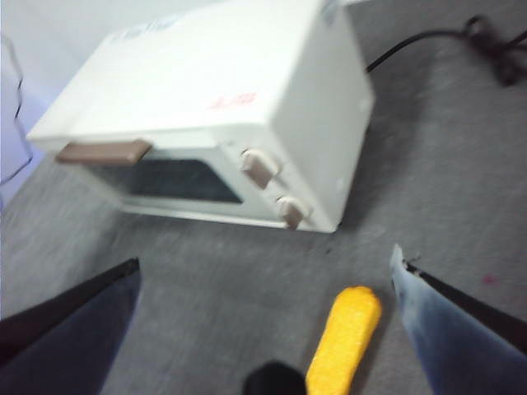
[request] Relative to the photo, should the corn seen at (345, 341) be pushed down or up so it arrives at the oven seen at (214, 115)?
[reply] up
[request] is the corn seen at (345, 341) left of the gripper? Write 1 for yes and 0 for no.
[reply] 0
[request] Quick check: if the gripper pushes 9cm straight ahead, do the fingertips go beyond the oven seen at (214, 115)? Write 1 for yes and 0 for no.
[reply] 0
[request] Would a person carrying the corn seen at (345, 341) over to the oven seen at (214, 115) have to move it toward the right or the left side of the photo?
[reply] left
